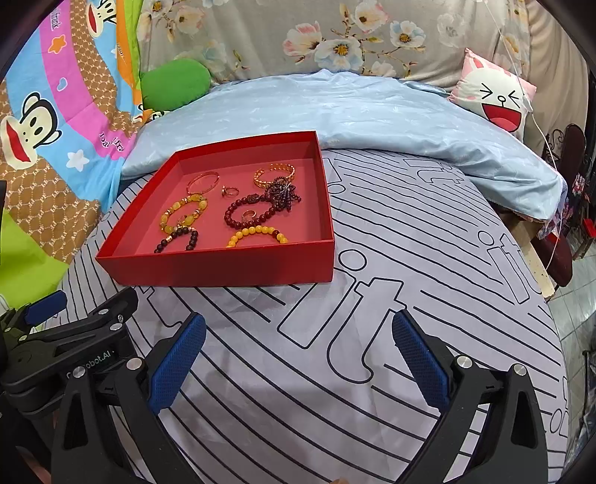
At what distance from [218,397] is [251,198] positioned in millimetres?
221

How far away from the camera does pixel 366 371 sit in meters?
0.14

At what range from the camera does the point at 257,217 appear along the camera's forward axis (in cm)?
26.1

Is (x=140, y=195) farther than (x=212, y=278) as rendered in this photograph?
Yes

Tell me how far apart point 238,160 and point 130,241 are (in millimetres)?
211

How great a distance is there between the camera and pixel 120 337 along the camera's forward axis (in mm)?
77

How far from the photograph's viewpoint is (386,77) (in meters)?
0.81

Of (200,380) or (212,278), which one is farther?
(212,278)

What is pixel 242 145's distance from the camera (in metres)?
0.33

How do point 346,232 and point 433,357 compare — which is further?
point 346,232

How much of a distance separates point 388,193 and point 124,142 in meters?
0.66

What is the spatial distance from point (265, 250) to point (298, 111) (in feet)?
1.39

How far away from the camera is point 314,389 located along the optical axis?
13.9 cm

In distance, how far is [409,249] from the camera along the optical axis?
0.21 metres

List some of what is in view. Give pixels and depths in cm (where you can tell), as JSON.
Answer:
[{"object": "grey bedsheet", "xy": [410, 261], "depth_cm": 20.3}, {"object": "pink rabbit-face pillow", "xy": [495, 97]}, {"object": "folded pale-blue satin quilt", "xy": [335, 108], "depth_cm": 46.1}]

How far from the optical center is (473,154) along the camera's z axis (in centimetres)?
32.9

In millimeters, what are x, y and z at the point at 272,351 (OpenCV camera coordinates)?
(-20, 75, 160)

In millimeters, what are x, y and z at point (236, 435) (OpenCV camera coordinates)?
(-43, 128, 117)
